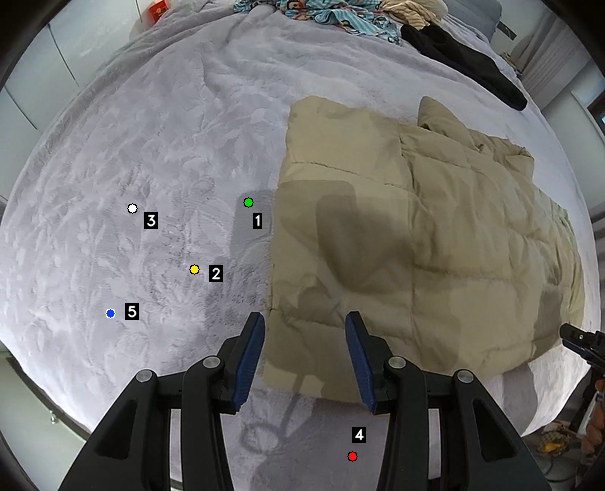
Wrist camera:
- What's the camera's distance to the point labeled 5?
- ~0.155 m
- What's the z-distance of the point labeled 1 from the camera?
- ~0.209 m
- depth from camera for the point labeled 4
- ~0.146 m
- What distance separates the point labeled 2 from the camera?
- ~0.181 m
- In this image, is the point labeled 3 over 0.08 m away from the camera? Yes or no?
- yes
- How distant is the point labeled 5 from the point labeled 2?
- ~0.097 m
